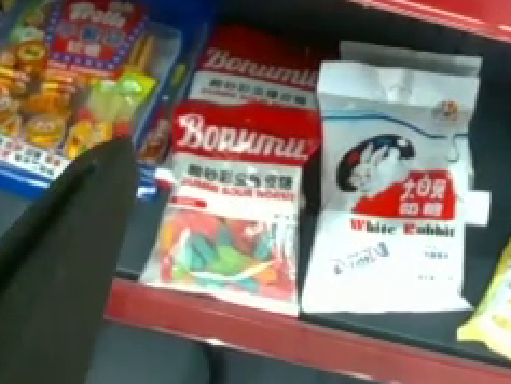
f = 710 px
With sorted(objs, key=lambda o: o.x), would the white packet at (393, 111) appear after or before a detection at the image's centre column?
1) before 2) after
2)

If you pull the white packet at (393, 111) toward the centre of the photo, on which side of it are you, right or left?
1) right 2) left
2)

